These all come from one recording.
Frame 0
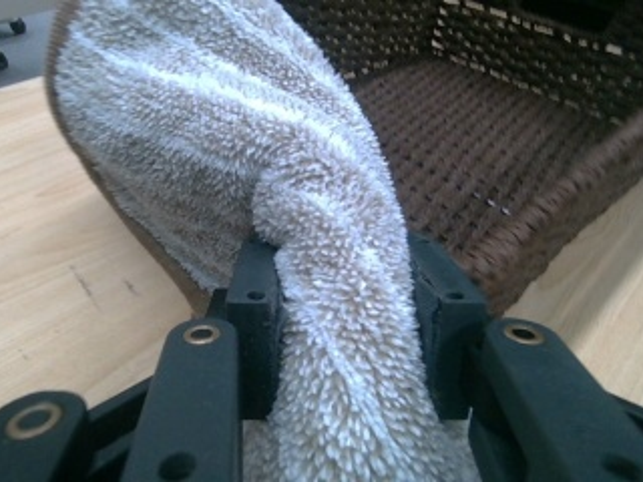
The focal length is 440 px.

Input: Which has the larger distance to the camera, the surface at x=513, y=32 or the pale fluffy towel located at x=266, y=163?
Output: surface at x=513, y=32
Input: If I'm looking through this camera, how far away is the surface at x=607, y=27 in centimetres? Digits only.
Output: 36.9
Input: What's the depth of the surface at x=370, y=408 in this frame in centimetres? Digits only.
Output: 7.4
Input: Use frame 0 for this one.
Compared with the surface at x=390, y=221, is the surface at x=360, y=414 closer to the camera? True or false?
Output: true
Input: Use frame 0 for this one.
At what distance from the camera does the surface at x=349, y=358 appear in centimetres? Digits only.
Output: 7.7
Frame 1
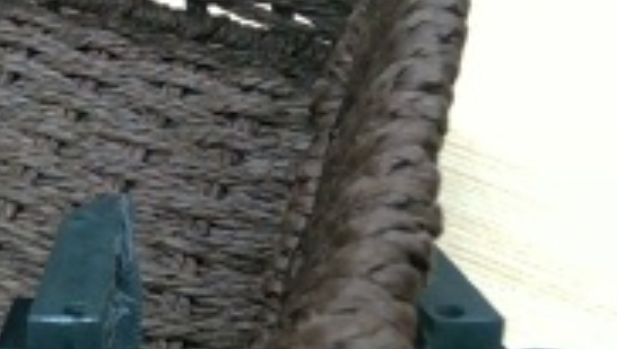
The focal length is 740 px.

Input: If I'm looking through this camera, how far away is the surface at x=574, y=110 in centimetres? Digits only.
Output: 24.7
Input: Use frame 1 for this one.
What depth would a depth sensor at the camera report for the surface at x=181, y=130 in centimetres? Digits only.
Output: 20.4
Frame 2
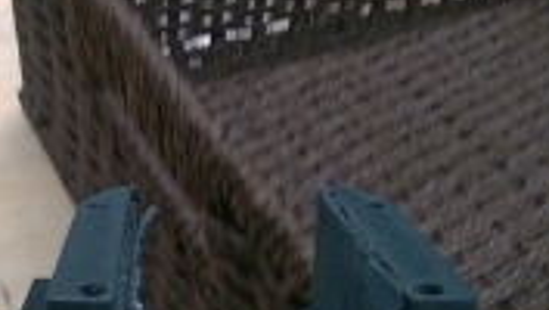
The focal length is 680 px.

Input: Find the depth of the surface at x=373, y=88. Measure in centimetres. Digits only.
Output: 35.8
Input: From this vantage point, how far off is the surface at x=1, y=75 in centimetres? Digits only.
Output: 33.4
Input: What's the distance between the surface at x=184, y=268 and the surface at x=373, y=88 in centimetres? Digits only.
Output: 19.7
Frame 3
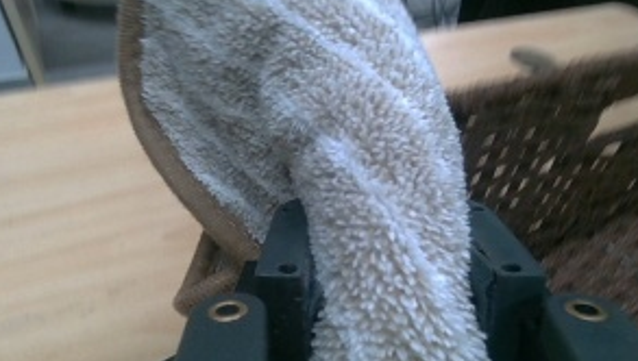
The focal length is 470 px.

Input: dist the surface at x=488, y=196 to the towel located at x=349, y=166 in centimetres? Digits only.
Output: 14.8
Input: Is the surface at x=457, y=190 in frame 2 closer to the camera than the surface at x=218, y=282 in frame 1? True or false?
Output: false
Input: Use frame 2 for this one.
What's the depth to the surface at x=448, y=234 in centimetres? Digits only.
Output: 29.7
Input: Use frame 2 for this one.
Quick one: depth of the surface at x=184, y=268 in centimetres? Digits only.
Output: 18.7
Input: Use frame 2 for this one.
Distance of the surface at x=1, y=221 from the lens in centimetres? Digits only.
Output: 26.6
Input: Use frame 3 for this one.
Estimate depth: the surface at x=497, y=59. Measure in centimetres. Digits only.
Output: 47.4
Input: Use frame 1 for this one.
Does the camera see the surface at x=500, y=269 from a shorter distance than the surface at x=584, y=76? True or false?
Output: true
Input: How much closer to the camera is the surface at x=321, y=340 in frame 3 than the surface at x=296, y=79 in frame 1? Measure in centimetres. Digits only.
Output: 14.8
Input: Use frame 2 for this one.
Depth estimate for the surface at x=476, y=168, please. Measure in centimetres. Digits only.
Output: 32.9
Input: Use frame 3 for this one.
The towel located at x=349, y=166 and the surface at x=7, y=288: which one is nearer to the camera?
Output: towel located at x=349, y=166
